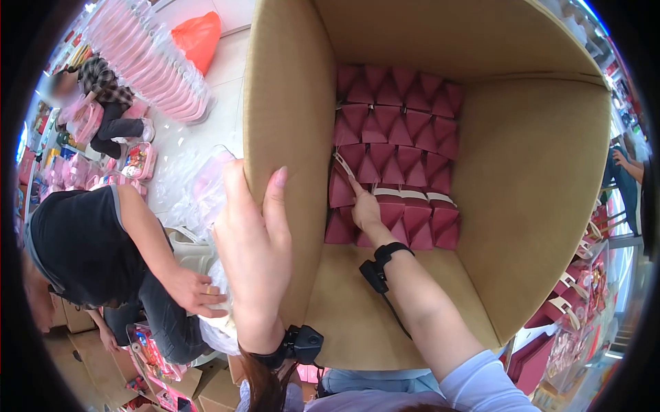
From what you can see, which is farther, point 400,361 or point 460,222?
point 460,222

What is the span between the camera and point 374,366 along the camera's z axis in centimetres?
28.5

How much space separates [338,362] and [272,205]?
30.0cm

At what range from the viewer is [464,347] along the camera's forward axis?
0.595ft

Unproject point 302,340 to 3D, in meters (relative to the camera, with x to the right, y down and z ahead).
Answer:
(-0.038, 0.148, 0.199)

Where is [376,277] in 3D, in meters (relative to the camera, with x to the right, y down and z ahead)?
(0.074, 0.129, 0.373)

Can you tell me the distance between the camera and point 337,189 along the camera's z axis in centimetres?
53.3

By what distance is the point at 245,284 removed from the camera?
0.15 metres

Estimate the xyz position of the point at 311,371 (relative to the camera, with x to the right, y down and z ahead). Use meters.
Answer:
(-0.091, 0.605, 0.600)

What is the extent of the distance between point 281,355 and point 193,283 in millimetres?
237

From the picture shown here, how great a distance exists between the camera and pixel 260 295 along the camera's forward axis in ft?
0.51

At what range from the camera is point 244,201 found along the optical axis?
142 mm

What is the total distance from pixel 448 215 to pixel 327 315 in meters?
0.41

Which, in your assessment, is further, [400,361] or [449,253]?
[449,253]

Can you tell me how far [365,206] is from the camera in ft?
1.50

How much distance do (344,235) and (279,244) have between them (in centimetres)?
44.7

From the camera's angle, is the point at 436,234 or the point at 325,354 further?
the point at 436,234

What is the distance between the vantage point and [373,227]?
404 mm

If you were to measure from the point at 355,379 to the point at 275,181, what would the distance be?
1.530ft

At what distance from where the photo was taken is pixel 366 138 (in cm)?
61.8

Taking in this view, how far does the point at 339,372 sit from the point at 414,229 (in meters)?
0.43
